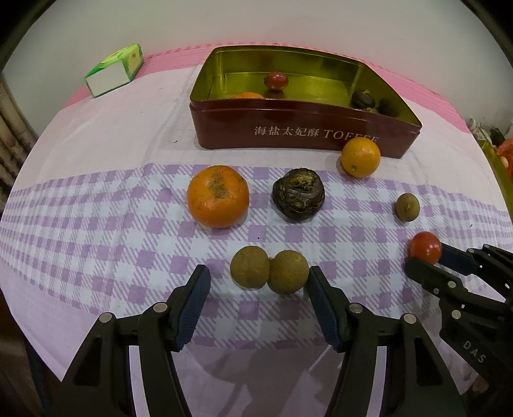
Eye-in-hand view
Cutting away the image from the top down, is the dark wrinkled fruit at (x=298, y=194) gone before the red fruit at (x=276, y=80)? Answer: no
Which way do you tap the red fruit at (x=276, y=80), right or left in this view, to close the gap between it and the single longan at (x=407, y=207)? Answer: right
Between the single longan at (x=407, y=207) and the image centre, which has the larger pixel x-coordinate, the object or the centre? Answer: the object
Working leftmost-first in the camera view, which should be grasped before the other, the mandarin at (x=218, y=196) or the dark wrinkled fruit at (x=298, y=194)? Answer: the mandarin
Which of the red fruit at (x=276, y=80) or the mandarin at (x=218, y=196) survives longer if the picture is cropped upward from its bottom? Answer: the red fruit
Suppose a radar at the camera lens pinged once. Would the echo off the dark wrinkled fruit at (x=298, y=194) arrive before the echo off the red fruit at (x=276, y=80)? Answer: yes
